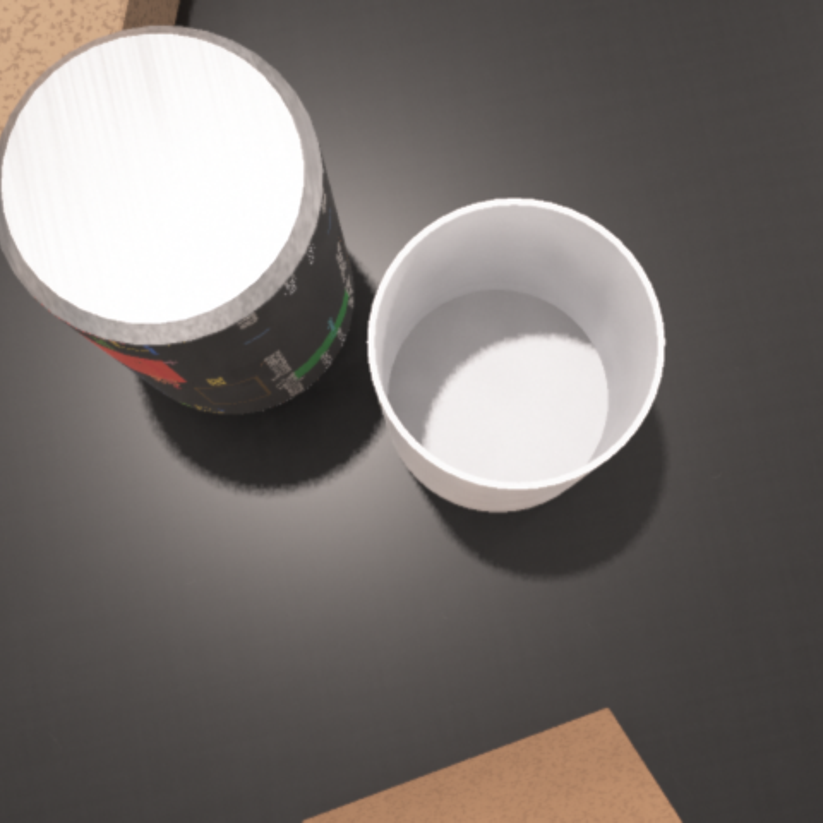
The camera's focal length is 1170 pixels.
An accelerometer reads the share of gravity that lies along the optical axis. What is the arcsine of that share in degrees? 81°
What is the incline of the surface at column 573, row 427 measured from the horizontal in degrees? 0°
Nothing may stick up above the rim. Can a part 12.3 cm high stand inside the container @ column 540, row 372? no
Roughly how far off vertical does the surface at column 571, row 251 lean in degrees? 0°
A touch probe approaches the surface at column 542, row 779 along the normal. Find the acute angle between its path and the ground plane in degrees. 17°
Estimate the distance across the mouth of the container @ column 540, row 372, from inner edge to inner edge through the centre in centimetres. 6.8 cm
